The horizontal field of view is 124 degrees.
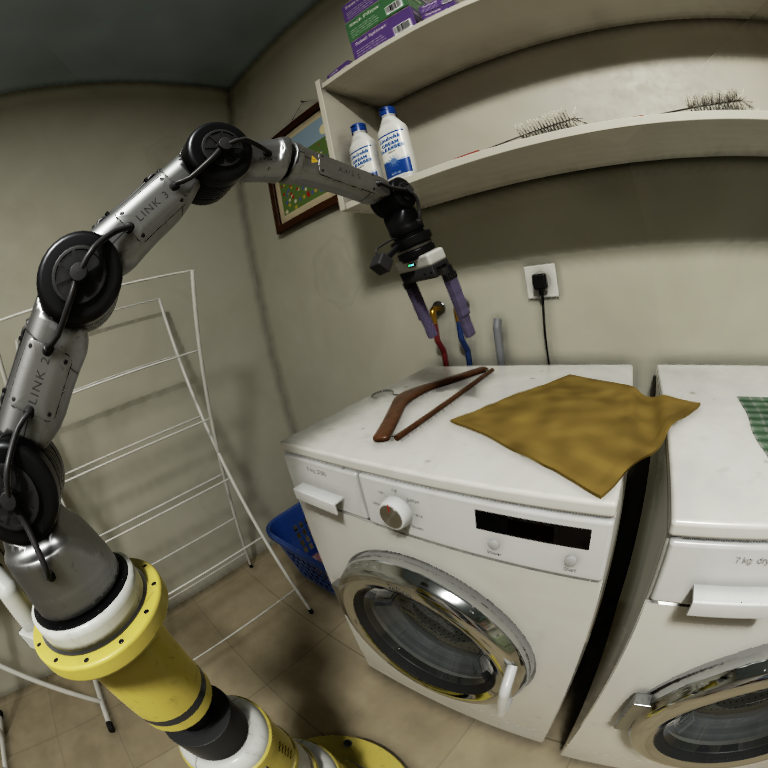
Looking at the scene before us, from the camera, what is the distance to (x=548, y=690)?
0.431m

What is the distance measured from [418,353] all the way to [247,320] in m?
0.891

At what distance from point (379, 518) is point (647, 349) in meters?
0.716

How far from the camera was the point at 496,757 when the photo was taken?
0.503m

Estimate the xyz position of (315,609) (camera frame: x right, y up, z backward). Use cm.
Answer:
(-27.1, -89.3, -118.7)

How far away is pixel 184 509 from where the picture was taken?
1310mm

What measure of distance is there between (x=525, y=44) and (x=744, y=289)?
2.595 feet

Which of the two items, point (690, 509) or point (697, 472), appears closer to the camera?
point (690, 509)

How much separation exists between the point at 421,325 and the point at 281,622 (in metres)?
1.231

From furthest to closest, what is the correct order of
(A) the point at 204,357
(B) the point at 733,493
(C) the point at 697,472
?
1. (A) the point at 204,357
2. (C) the point at 697,472
3. (B) the point at 733,493

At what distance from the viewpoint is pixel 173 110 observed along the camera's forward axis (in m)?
1.117

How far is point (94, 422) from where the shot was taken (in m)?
1.030

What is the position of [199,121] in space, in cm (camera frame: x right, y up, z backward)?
(-90.7, 129.0, -123.3)

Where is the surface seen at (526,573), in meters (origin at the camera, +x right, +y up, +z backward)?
(0.189, -0.251, -0.396)

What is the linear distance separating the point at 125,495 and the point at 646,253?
1.870 meters

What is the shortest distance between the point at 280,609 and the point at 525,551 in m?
1.237

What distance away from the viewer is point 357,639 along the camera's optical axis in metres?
0.839

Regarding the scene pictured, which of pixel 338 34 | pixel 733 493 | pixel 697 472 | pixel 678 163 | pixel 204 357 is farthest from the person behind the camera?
pixel 204 357

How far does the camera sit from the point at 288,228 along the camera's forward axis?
129.5cm

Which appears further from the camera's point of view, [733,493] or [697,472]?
[697,472]

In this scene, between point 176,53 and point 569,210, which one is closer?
point 569,210

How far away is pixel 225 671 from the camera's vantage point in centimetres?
88.1

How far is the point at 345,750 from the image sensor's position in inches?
22.39
